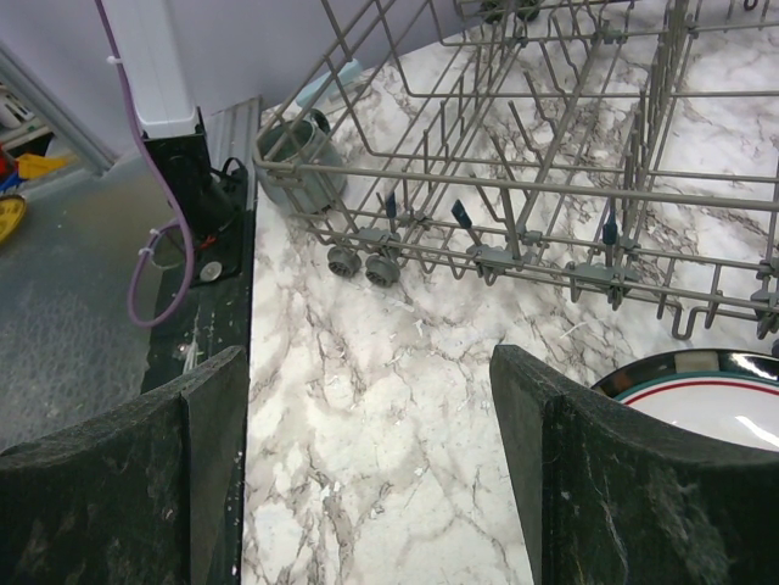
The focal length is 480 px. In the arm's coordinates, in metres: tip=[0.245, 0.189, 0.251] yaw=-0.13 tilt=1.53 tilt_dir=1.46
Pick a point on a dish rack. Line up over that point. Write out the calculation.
Dish rack: pixel (515, 149)
Going straight down, the gripper lands at: (479, 519)
Gap right in the image ≈ 0.087 m
Gap up in the image ≈ 0.374 m
Image right, in the arm's axes = (cos(yaw), sin(yaw)) = (cos(-0.13), sin(-0.13)) = (0.992, -0.130)
Image up, in the arm's axes = (-sin(yaw), cos(yaw)) = (0.130, 0.992)
Move = gap right · image right + gap up · image up = 0.087 · (0.992, -0.130) + 0.374 · (0.130, 0.992) = (0.135, 0.360) m
New position = tip + move = (0.245, 0.189) + (0.135, 0.360) = (0.380, 0.549) m
Length of the move = √(0.135² + 0.360²) = 0.384 m
Lined up already (within 0.02 m)? 0.384 ≥ 0.02, so no
